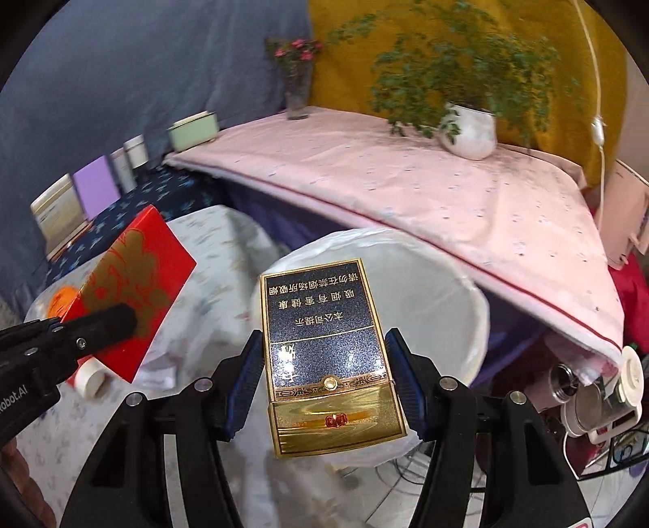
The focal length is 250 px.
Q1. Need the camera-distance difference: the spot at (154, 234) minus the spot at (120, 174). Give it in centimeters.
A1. Approximately -57.3 centimeters.

